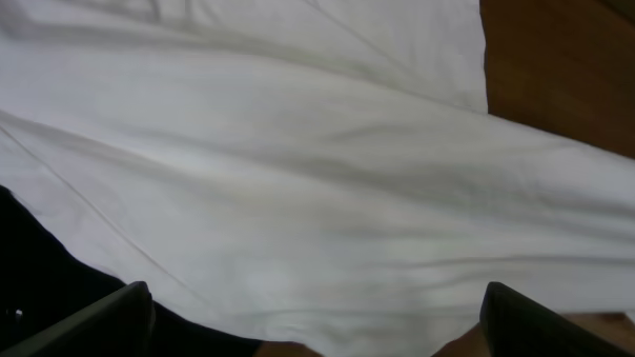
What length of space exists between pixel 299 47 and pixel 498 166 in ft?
0.732

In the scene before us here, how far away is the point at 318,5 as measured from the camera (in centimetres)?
28.9

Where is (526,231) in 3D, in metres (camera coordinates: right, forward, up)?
(0.209, 0.337, -0.053)

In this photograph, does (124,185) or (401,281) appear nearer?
(124,185)

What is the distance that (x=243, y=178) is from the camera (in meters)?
0.257

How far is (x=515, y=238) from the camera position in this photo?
0.333m

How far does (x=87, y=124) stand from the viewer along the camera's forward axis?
0.742 ft

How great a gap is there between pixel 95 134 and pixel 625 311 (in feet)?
1.764

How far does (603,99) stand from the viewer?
39.1 cm

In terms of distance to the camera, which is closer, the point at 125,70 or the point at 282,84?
the point at 125,70

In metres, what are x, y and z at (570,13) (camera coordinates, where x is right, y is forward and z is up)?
(0.291, 0.385, 0.190)

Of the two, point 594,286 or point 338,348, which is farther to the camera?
point 594,286

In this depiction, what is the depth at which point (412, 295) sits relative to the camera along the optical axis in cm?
29.2

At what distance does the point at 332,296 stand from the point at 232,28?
0.734 ft

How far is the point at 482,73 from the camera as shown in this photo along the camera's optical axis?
0.338m

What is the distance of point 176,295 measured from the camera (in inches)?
9.30

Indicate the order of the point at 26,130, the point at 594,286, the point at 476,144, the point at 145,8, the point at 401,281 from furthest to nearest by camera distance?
1. the point at 594,286
2. the point at 476,144
3. the point at 401,281
4. the point at 145,8
5. the point at 26,130

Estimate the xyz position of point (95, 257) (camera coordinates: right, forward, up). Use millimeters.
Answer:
(-146, 224, -52)

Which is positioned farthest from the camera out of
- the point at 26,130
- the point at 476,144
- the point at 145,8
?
the point at 476,144

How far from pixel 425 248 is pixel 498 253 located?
0.273 ft

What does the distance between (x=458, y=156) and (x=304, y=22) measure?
0.184m

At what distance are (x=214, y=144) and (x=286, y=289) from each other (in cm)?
12.1

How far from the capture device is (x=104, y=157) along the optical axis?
0.230 metres
